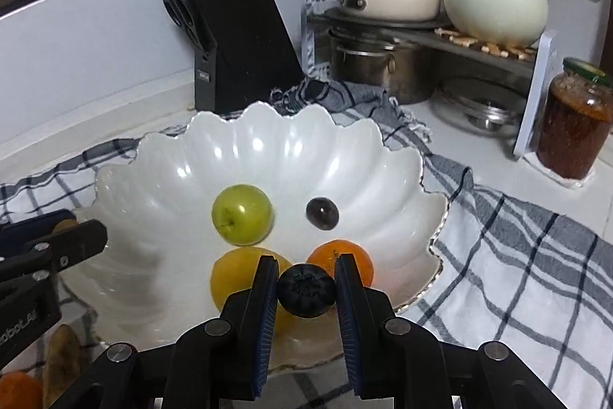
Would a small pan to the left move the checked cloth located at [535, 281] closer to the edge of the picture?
yes

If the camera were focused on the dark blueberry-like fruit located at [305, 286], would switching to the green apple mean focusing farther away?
yes

